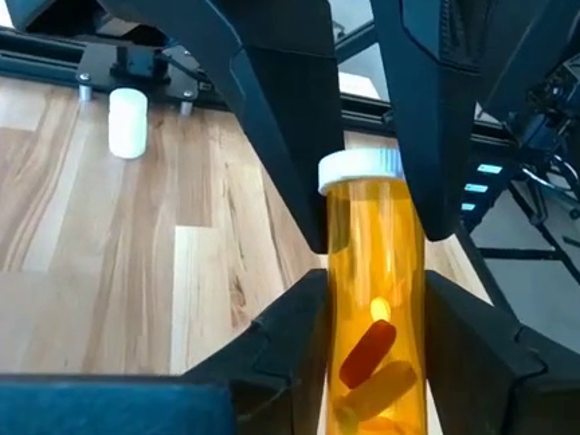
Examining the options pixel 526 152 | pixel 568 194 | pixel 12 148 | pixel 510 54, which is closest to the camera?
pixel 12 148

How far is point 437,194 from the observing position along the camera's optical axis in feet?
0.296

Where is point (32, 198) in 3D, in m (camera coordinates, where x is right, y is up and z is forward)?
(-0.216, 0.017, 0.393)

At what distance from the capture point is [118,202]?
1.354 ft

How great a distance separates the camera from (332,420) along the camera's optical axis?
0.290 feet

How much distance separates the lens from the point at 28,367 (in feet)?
0.966

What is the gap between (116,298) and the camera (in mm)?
343

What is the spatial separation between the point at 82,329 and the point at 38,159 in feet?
0.628

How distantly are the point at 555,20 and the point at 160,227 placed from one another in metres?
2.815

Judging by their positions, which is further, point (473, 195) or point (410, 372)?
point (473, 195)

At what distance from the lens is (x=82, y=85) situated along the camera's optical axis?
0.501 m

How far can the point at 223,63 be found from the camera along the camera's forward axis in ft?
0.368

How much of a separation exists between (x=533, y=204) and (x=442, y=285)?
2.627m

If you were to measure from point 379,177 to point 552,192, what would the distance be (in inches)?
105.30

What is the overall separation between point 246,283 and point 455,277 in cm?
22.5

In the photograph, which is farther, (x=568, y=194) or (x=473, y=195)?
(x=568, y=194)

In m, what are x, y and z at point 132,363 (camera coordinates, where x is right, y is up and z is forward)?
(-0.107, -0.100, 0.311)

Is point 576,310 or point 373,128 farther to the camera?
point 576,310

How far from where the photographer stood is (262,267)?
0.398 meters

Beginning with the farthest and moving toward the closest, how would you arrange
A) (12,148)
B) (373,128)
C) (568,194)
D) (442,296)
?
(568,194) > (373,128) > (12,148) > (442,296)

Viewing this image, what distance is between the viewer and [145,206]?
1.372 feet

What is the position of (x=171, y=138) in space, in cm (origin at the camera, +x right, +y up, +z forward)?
(-13.0, 8.7, 49.9)

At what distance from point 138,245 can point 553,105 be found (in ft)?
2.047
